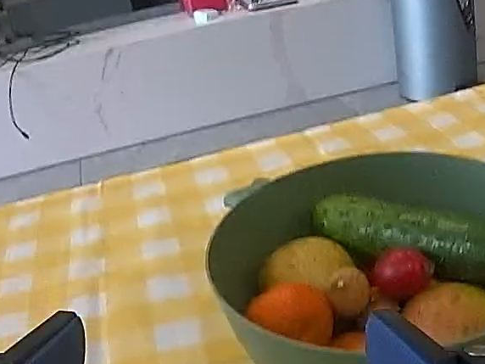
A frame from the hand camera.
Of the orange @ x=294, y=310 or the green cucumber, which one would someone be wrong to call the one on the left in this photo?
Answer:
the green cucumber
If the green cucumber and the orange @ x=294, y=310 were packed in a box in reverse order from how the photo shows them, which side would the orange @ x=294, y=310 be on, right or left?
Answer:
right
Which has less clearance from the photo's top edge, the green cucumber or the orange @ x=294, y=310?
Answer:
the green cucumber
